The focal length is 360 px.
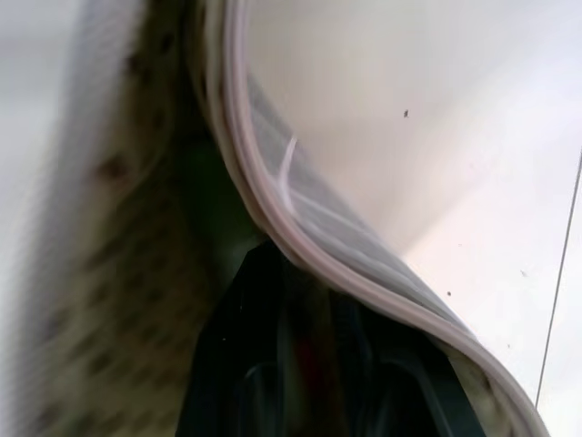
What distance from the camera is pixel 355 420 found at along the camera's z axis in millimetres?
62

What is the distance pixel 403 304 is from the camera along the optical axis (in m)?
0.061

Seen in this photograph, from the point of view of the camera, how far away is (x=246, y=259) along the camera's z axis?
0.069 meters

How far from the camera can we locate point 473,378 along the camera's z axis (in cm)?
6.7

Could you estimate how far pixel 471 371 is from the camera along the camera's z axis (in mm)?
67
